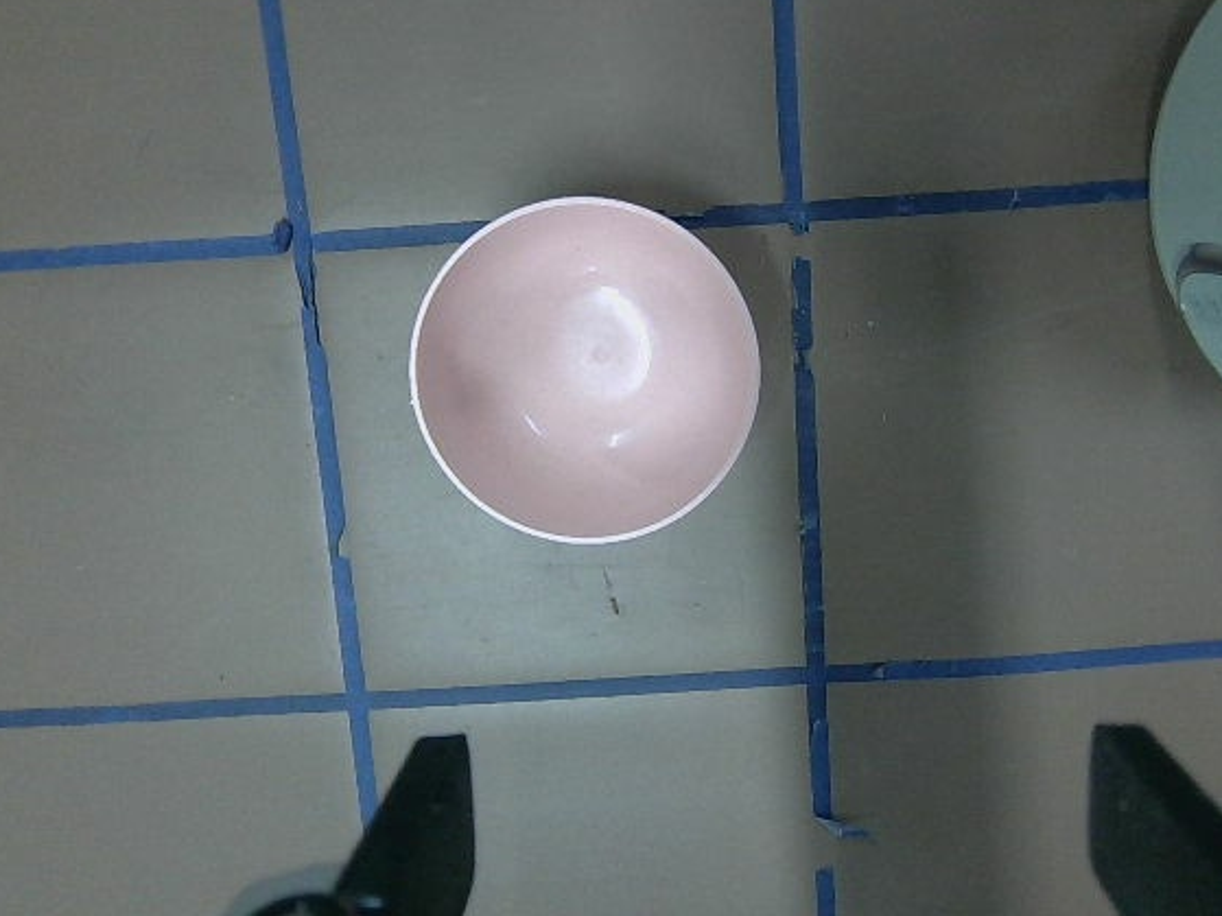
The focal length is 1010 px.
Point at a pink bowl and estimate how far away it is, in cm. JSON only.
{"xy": [589, 368], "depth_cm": 49.0}
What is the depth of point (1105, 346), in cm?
49.6
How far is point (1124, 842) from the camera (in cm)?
13.4
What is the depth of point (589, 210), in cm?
42.8
